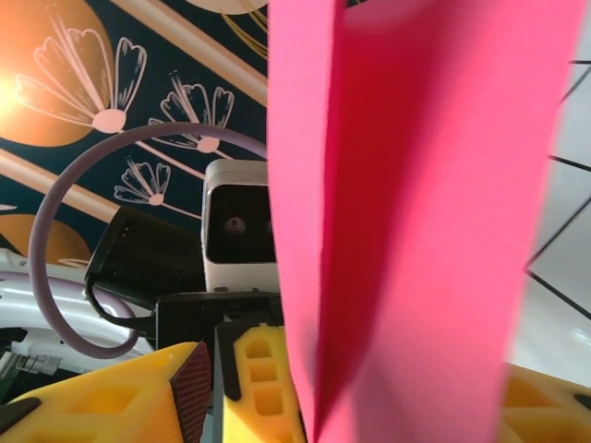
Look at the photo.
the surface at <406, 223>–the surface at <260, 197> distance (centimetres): 9.7
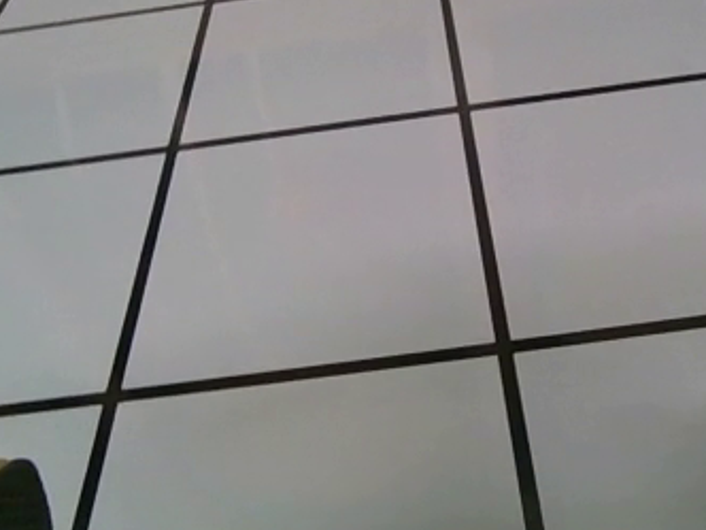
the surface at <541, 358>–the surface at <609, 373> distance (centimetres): 1.7
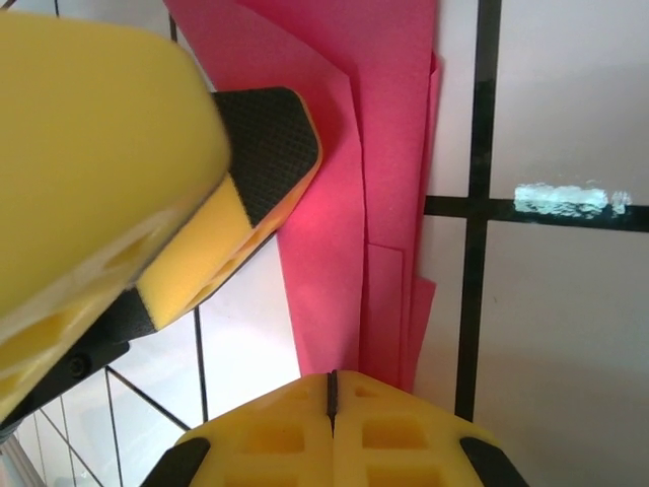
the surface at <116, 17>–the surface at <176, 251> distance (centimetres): 11.5
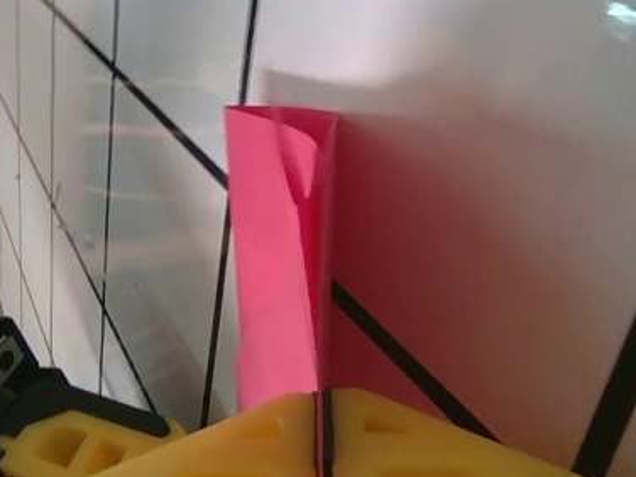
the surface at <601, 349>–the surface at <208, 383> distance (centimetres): 12.6
